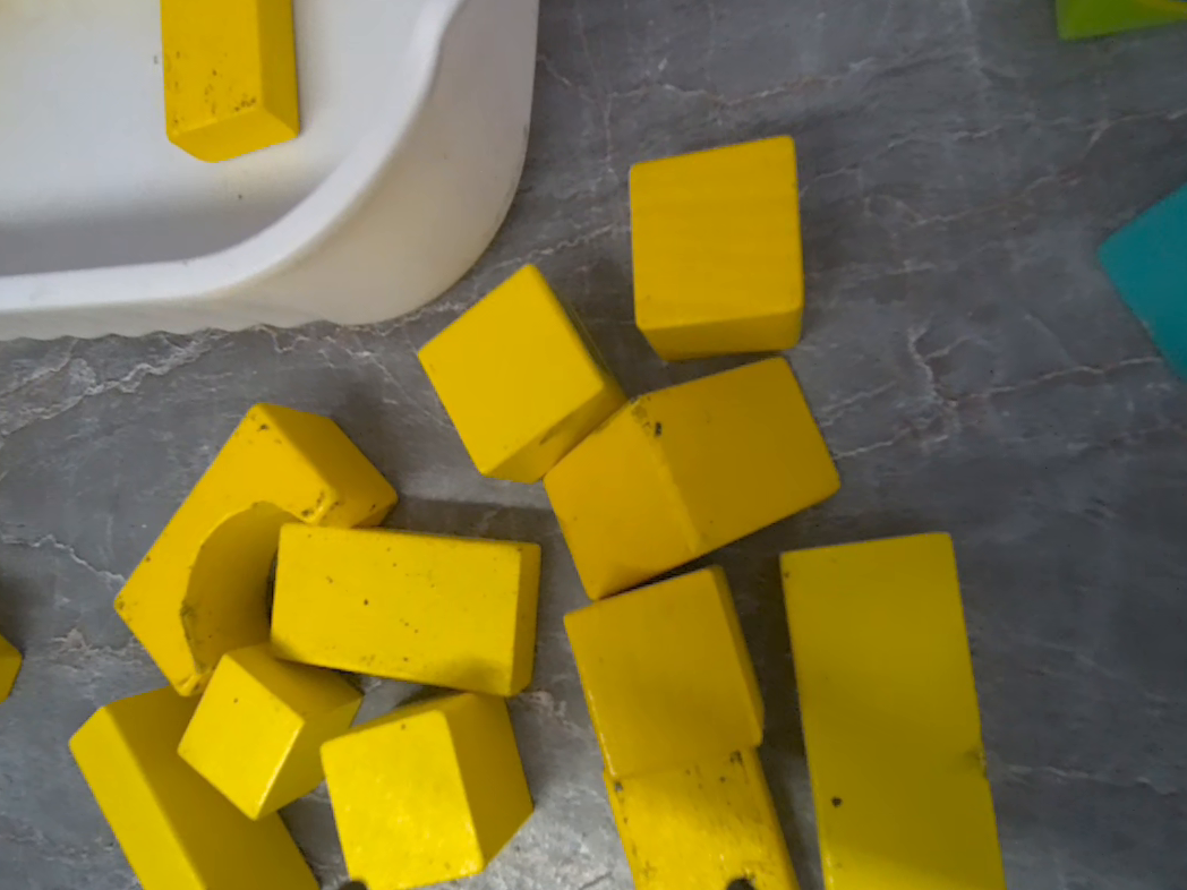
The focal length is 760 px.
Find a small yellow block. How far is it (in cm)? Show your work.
Location: (429, 792)
Opposite edges: (335, 817), (521, 770)
Size in pixels = √((521 - 335)² + (817 - 770)²) = 192 px
Actual size ≈ 3.9 cm
Depth = focal length · actual size / size in pixels = 760 · 3.9 / 192 = 15.4 cm
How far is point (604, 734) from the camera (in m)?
0.14
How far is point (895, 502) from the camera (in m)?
0.15
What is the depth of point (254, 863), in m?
0.17
